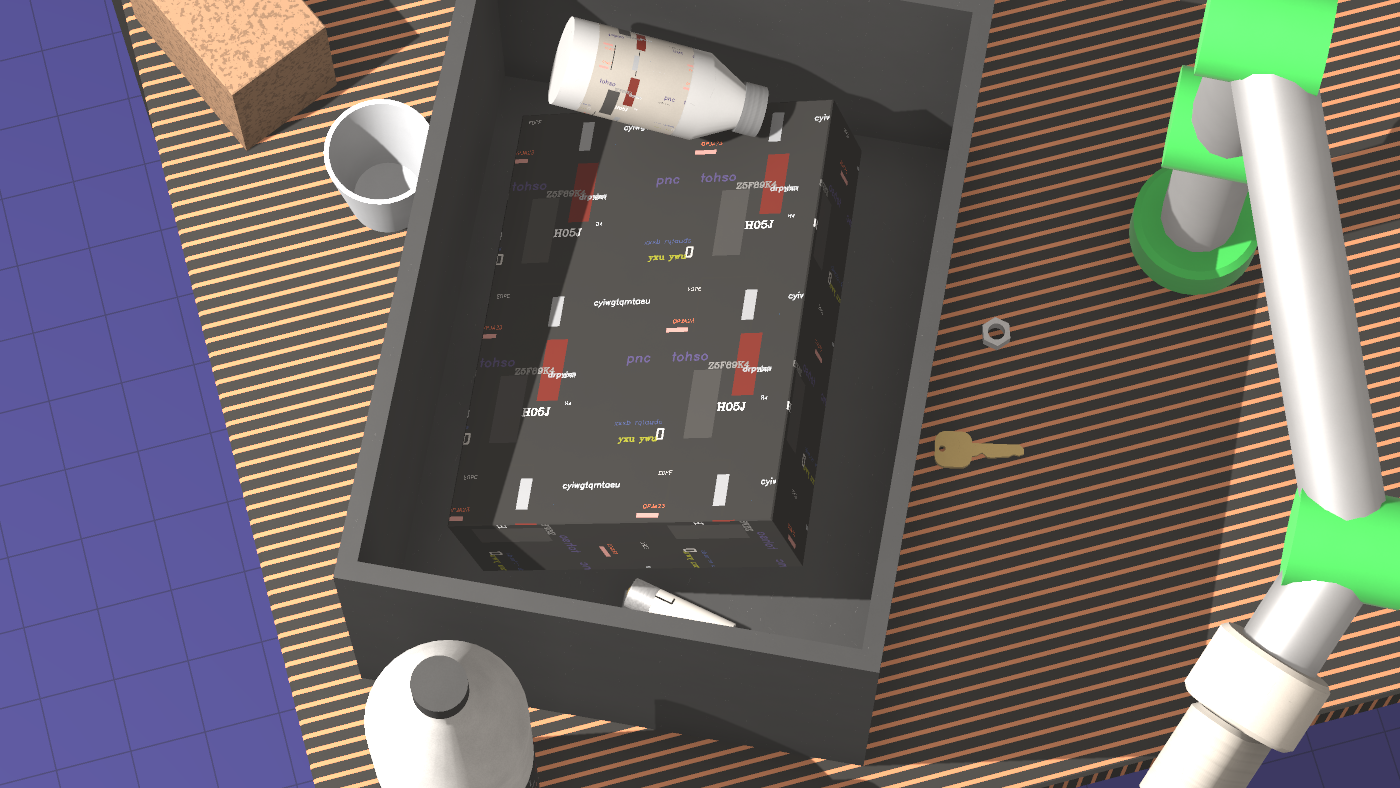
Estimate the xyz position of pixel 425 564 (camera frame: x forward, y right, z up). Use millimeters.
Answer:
(2617, -163, -101)

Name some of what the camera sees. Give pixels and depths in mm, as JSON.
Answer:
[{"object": "bottle", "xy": [651, 83], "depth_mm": 2523}, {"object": "nut", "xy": [1000, 326], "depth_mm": 2662}]

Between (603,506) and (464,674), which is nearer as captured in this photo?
(464,674)

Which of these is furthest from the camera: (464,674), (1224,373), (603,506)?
(1224,373)

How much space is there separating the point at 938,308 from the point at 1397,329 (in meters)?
0.370

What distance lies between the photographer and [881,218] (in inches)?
105.72

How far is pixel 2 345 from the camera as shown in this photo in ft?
11.647

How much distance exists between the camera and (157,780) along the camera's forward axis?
3440mm

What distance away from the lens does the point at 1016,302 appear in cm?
267.2

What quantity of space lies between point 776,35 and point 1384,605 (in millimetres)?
511

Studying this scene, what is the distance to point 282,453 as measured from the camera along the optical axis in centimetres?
264.1

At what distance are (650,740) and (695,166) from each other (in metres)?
0.337

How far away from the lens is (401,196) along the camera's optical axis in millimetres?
2611

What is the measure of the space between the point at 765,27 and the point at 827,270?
14.8 cm

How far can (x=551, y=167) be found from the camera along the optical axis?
8.552 feet

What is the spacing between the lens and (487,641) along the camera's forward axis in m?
2.462

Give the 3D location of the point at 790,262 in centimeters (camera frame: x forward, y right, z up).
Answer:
(252.0, 5.2, 7.5)

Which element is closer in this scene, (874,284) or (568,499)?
(568,499)
